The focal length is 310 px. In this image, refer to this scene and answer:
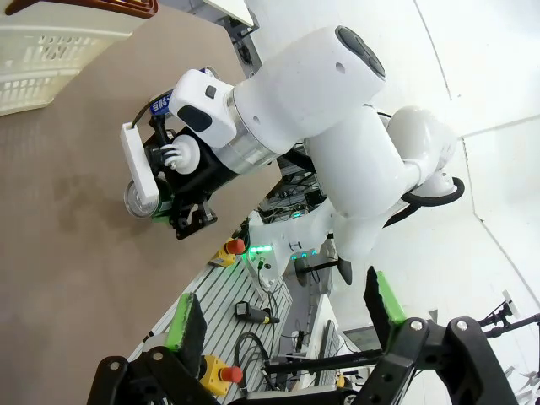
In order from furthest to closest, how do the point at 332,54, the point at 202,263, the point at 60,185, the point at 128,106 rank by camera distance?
1. the point at 202,263
2. the point at 128,106
3. the point at 60,185
4. the point at 332,54

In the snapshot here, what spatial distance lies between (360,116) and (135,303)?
1.218ft

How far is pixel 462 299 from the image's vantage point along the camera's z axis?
280.1 cm

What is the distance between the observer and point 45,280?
269 mm

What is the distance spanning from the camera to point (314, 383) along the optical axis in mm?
944

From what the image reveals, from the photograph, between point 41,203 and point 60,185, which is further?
point 60,185

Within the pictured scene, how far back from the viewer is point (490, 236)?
11.150 feet

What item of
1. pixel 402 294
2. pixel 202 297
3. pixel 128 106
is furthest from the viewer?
pixel 402 294

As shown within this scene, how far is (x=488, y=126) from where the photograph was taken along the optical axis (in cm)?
348.1

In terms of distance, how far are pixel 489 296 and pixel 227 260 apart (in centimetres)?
315.8

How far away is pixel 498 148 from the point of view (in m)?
3.545

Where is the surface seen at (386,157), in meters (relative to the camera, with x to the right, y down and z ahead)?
(0.123, -0.053, 0.307)

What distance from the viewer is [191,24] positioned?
0.730 meters

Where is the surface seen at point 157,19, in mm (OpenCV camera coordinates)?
(-262, -433, 580)

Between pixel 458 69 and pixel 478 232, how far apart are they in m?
2.279

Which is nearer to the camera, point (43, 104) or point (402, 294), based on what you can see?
point (43, 104)

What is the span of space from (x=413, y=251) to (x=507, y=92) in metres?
2.734

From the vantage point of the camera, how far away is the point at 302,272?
12.263 feet

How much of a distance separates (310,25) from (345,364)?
4.213 meters

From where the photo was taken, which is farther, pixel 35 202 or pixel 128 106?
pixel 128 106

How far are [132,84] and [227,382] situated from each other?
651mm

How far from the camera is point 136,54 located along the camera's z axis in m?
0.496

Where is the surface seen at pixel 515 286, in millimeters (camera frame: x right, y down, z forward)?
(2639, 850, 2469)
